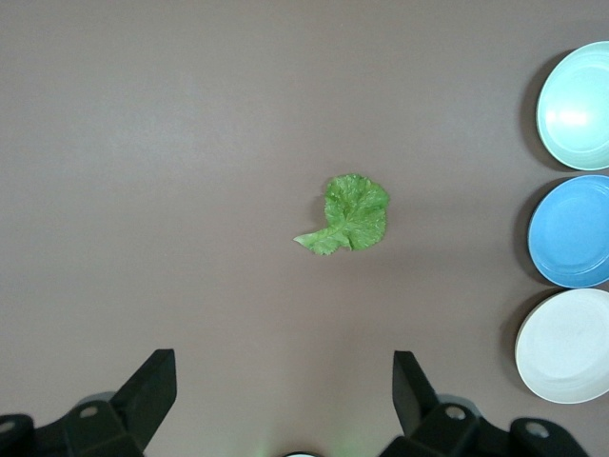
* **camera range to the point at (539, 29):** 58.7 centimeters
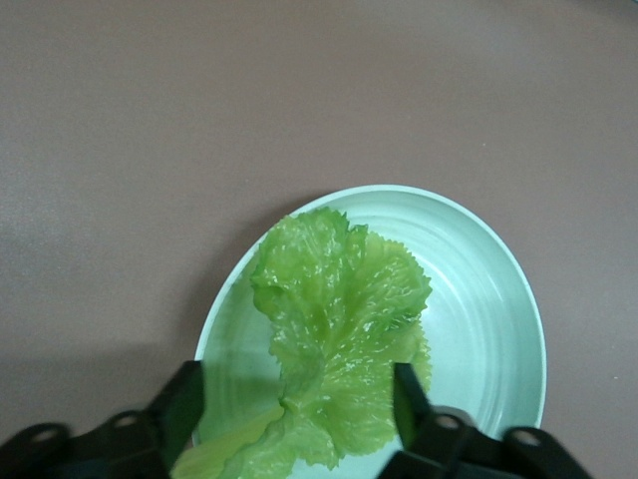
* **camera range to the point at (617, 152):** 29.2 centimeters
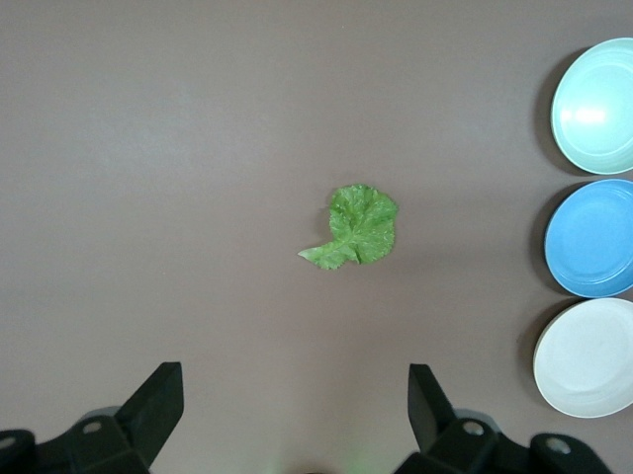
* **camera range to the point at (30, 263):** 60.9 centimeters
